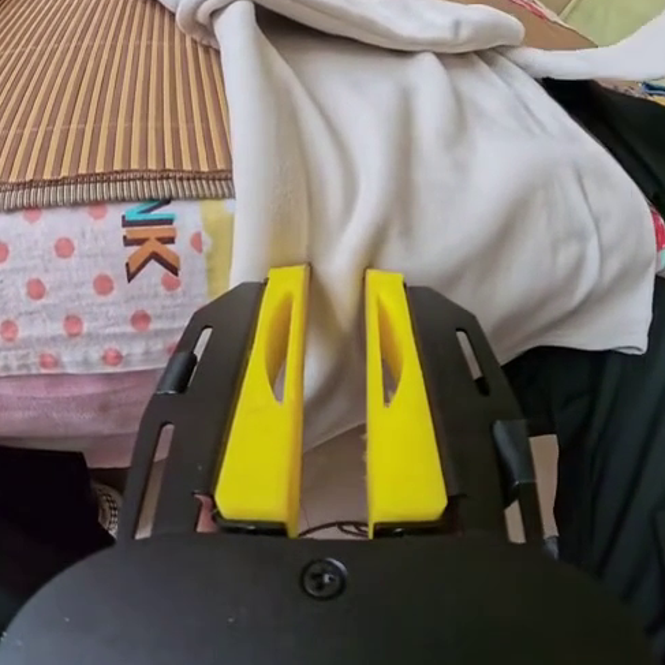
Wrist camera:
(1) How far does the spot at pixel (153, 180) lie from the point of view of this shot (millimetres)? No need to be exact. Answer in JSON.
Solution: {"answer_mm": 140}
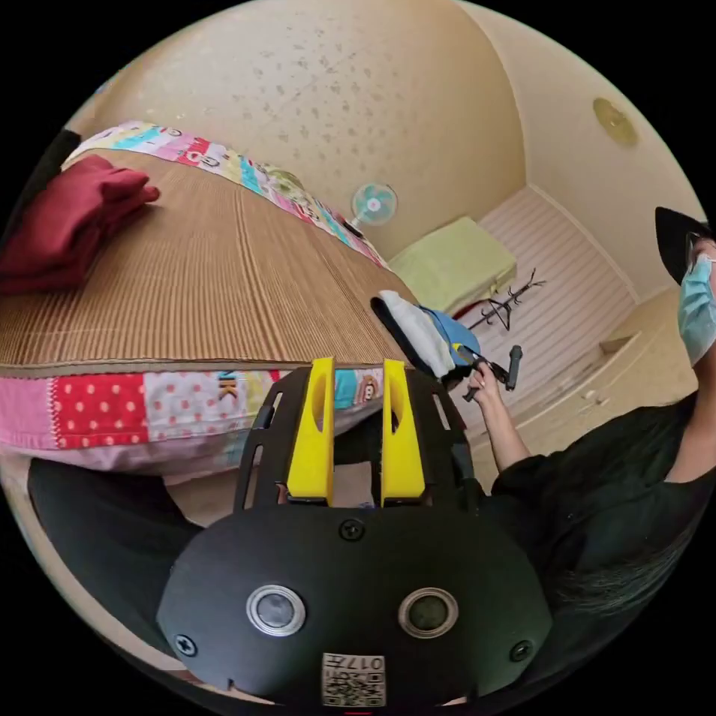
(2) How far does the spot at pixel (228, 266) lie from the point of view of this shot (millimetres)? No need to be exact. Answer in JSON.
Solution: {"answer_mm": 302}
